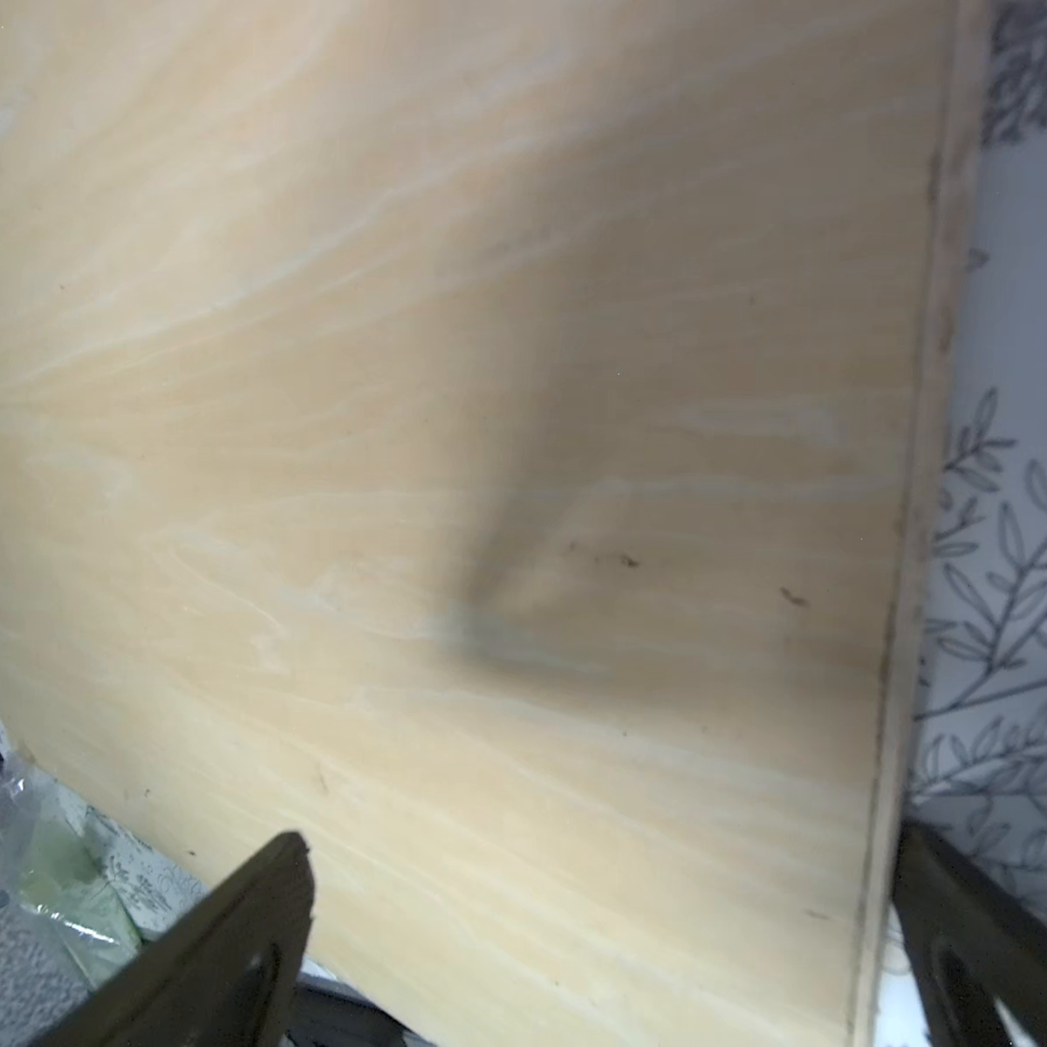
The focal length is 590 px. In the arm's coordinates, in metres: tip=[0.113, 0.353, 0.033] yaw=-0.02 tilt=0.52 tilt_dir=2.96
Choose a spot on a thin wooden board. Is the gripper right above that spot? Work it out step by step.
Thin wooden board: pixel (393, 358)
Going straight down, the gripper lands at: (653, 775)
Gap right in the image: about -0.052 m
Gap up in the image: about 0.070 m
Image right, in the arm's axes = (cos(yaw), sin(yaw)) = (cos(-0.02), sin(-0.02)) = (1.000, -0.020)
Image up, in the arm's axes = (-sin(yaw), cos(yaw)) = (0.020, 1.000)
Move = gap right * image right + gap up * image up = -0.052 * (1.000, -0.020) + 0.070 * (0.020, 1.000) = (-0.051, 0.071) m
New position = tip + move = (0.113, 0.353) + (-0.051, 0.071) = (0.062, 0.424) m
Distance to move = sqrt((-0.051)^2 + 0.071^2) = 0.087 m
Lined up (within 0.02 m)? 0.087 >= 0.02, so no
